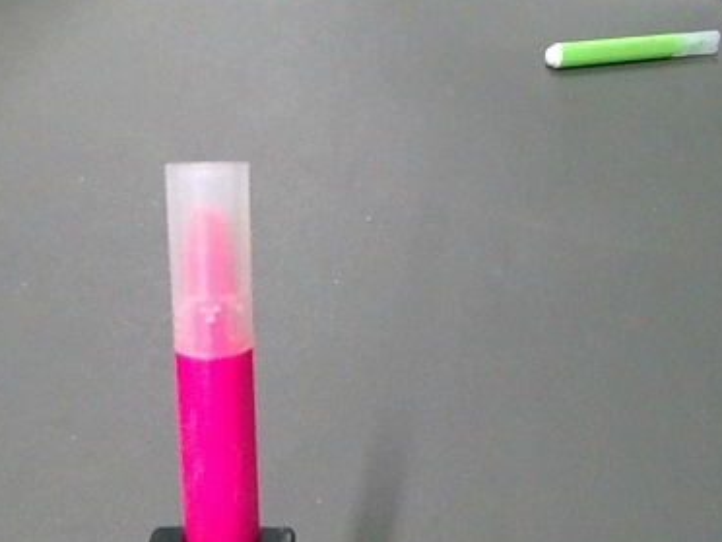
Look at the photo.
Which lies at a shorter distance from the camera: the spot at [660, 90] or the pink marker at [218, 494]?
The pink marker at [218, 494].

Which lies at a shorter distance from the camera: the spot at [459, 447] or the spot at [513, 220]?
The spot at [459, 447].

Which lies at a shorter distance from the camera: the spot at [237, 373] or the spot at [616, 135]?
The spot at [237, 373].

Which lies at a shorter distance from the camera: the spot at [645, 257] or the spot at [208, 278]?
The spot at [208, 278].

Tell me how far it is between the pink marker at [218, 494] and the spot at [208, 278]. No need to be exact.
4 centimetres.

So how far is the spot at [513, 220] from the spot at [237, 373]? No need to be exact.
31 centimetres.

